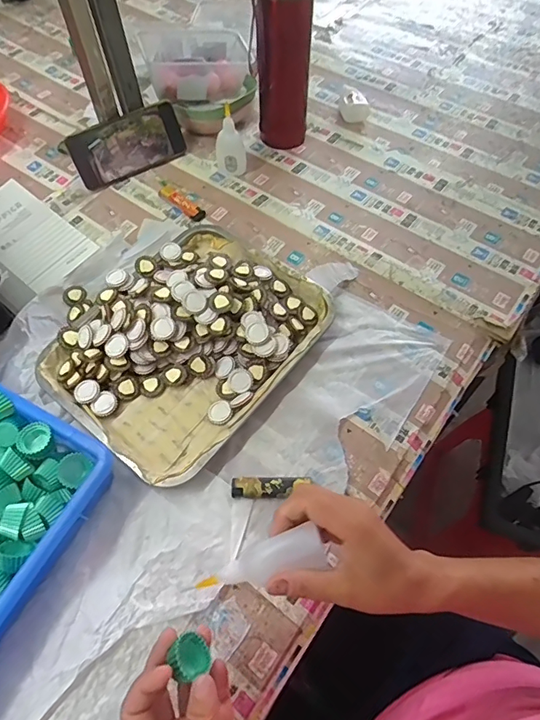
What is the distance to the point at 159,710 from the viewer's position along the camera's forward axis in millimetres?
342

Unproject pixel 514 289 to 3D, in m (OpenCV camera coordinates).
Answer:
(0.304, -0.088, 0.586)

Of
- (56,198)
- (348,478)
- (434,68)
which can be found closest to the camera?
(348,478)

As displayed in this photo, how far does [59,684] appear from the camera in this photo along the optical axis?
392 millimetres

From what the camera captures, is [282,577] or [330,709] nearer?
[282,577]

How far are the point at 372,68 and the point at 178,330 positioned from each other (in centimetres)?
68.4

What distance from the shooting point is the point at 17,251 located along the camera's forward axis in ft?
2.081

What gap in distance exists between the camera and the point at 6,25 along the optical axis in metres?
0.953

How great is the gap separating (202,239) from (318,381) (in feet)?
0.849

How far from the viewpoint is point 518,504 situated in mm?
682

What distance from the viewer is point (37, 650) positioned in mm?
411

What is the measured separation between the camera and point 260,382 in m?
0.526

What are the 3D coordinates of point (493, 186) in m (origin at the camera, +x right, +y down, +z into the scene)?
(0.328, -0.255, 0.692)

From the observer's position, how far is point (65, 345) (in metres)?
0.548

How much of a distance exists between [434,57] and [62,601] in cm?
105.1

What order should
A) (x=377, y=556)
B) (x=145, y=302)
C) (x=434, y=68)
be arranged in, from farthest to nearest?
(x=434, y=68)
(x=145, y=302)
(x=377, y=556)

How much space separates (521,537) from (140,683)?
525 millimetres

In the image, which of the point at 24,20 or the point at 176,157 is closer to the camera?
the point at 176,157

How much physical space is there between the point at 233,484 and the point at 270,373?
0.423ft

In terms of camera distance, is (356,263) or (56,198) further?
(56,198)

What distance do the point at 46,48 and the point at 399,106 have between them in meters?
0.678

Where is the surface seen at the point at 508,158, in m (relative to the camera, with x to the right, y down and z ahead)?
(0.368, -0.310, 0.726)

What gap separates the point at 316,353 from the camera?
55.4cm
